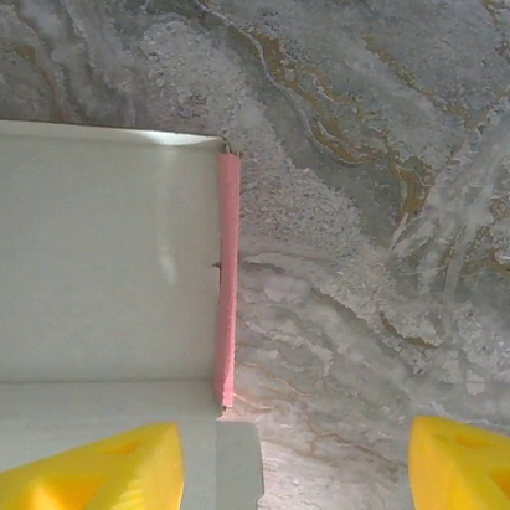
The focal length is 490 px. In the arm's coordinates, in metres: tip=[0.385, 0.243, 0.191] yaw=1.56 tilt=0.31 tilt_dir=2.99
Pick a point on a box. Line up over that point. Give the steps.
Box: pixel (65, 256)
Where the gripper would land: (280, 283)
Gap right in the image ~ -0.112 m
Gap up in the image ~ 0.019 m
Image right, in the arm's axes = (cos(yaw), sin(yaw)) = (cos(1.56), sin(1.56)) = (0.011, 1.000)
Image up, in the arm's axes = (-sin(yaw), cos(yaw)) = (-1.000, 0.011)
Move = gap right * image right + gap up * image up = -0.112 * (0.011, 1.000) + 0.019 * (-1.000, 0.011) = (-0.020, -0.112) m
New position = tip + move = (0.385, 0.243) + (-0.020, -0.112) = (0.365, 0.131) m
Length of the move = sqrt((-0.020)**2 + (-0.112)**2) = 0.114 m
Already lined up (within 0.02 m)? 0.114 >= 0.02, so no
